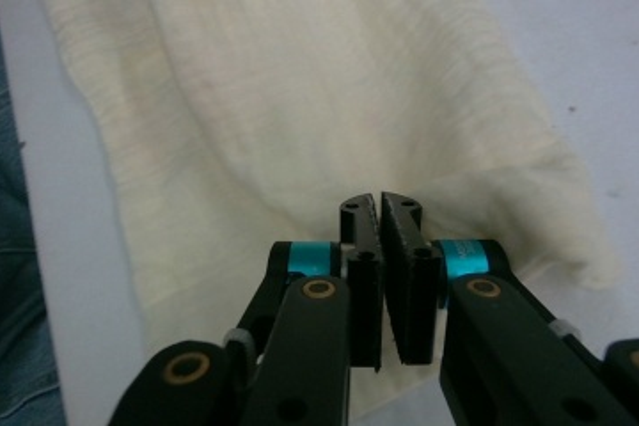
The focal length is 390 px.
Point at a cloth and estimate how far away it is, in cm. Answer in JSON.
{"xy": [277, 107], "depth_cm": 14.8}
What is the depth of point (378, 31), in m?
0.152
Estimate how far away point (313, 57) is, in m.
0.153
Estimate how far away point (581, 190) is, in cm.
12.1
